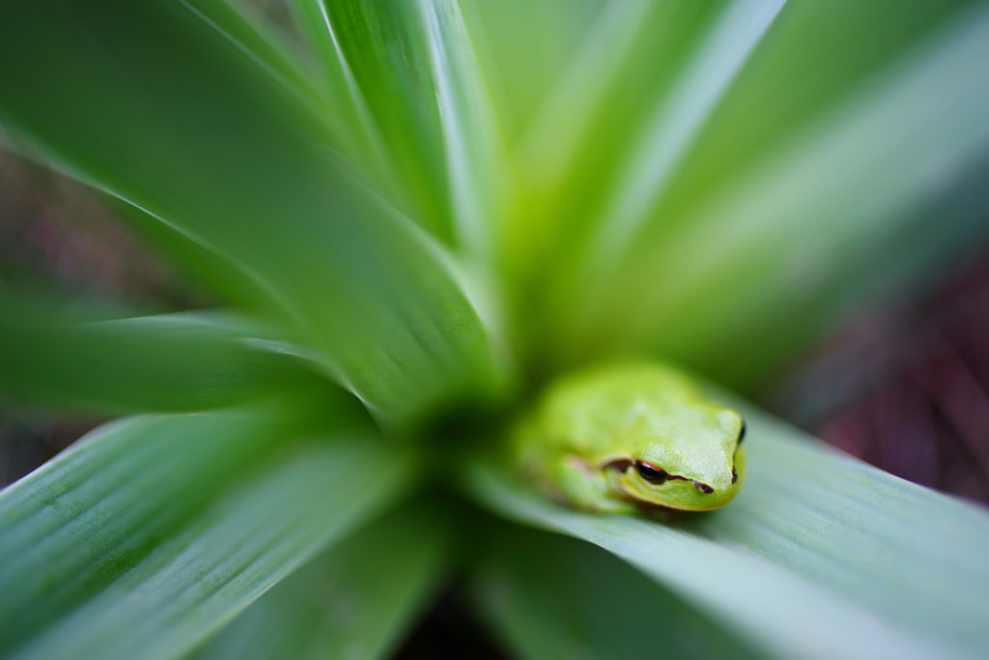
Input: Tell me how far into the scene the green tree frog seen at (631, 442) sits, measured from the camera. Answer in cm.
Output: 13.5 cm
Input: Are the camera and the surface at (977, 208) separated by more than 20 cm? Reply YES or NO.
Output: NO
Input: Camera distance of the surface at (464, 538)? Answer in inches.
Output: 5.9 in
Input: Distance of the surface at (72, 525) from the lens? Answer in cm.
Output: 10.7 cm
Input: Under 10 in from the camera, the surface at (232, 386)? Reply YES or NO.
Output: YES
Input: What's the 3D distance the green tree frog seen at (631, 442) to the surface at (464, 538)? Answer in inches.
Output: 1.3 in
